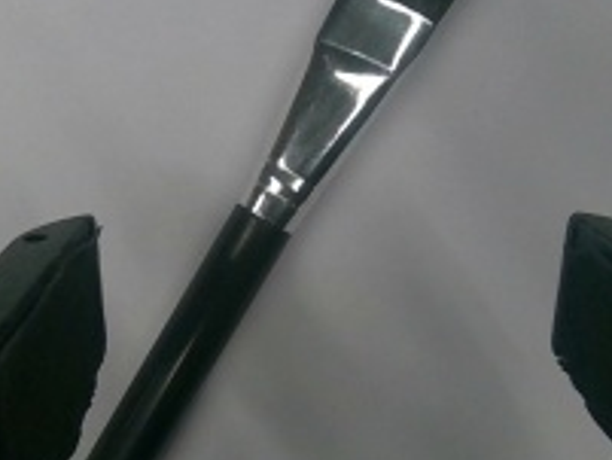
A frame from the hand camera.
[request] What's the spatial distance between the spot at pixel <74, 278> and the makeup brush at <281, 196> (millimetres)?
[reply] 50
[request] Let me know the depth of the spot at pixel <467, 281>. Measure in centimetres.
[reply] 13.3
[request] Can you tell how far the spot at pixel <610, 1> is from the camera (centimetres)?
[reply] 12.9
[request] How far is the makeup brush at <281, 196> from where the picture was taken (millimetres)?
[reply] 124
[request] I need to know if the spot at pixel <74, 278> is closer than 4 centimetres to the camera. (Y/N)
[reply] N
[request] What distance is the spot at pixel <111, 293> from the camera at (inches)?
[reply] 5.1
